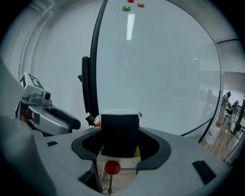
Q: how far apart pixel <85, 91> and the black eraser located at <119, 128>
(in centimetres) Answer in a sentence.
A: The vector from pixel <85, 91> to the black eraser located at <119, 128> has a length of 13.0 centimetres.
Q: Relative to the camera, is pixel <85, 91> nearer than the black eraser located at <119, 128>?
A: no
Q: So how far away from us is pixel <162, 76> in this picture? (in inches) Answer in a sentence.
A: Pixel <162, 76> is at a depth of 5.2 inches.
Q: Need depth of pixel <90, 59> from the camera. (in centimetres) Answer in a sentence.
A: Measured from the camera, pixel <90, 59> is 12.6 centimetres away.
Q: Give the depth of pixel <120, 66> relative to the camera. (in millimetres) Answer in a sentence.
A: The camera sees pixel <120, 66> at a depth of 133 millimetres.
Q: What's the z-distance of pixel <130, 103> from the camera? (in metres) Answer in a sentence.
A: Seen from the camera, pixel <130, 103> lies at a depth of 0.154 metres.
